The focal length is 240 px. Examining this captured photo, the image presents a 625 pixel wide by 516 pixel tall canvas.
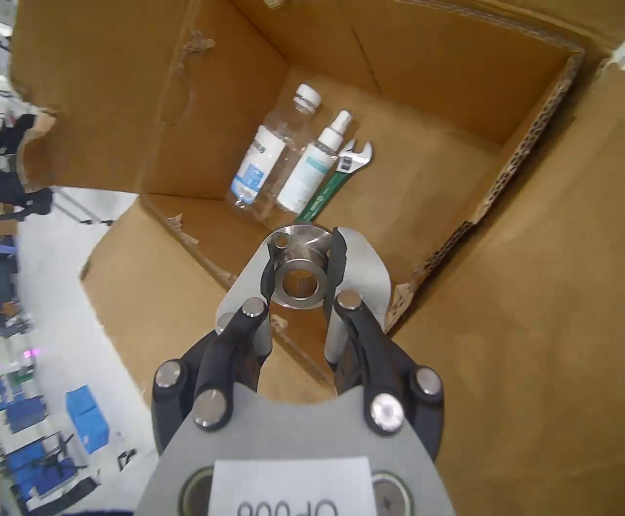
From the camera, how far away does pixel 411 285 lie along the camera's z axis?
143 millimetres

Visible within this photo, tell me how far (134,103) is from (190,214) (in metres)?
0.121

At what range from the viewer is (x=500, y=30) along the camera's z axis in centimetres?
10.1

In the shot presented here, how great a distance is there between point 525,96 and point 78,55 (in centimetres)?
32.4

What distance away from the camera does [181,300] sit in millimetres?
205

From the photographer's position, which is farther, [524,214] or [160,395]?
[524,214]

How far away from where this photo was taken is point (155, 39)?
0.196 m

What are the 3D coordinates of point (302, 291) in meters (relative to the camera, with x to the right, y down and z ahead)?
(-0.001, 0.025, 0.131)

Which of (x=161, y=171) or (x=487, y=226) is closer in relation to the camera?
(x=487, y=226)

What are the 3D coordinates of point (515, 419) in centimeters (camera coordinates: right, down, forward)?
(10.5, 8.5, 10.4)

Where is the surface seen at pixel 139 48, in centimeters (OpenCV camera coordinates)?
(-14.5, -17.6, 19.2)

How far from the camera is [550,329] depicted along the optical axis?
0.095 m

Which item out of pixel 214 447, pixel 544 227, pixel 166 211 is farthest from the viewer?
pixel 166 211

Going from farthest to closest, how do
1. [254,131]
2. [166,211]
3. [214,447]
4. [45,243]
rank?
[45,243] > [254,131] > [166,211] > [214,447]

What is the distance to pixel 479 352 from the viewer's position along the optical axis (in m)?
0.112

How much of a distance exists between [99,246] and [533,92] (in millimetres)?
420

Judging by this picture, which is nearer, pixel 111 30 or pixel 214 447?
pixel 214 447

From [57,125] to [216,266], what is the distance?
17.7 cm

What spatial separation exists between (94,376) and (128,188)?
8.313 ft

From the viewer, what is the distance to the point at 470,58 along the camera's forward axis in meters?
0.132

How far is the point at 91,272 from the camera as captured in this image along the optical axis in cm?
26.3

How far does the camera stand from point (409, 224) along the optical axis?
26.6 cm

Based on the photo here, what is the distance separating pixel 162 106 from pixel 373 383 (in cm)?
30.1
